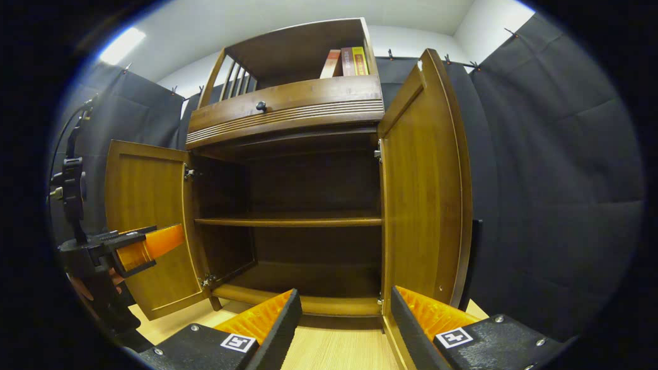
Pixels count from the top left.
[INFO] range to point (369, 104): 43.0 cm
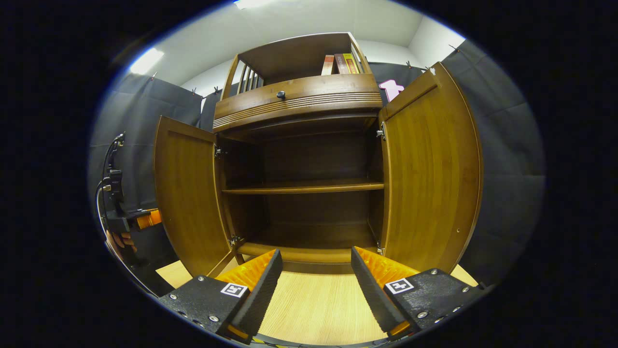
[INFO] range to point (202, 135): 42.5 cm
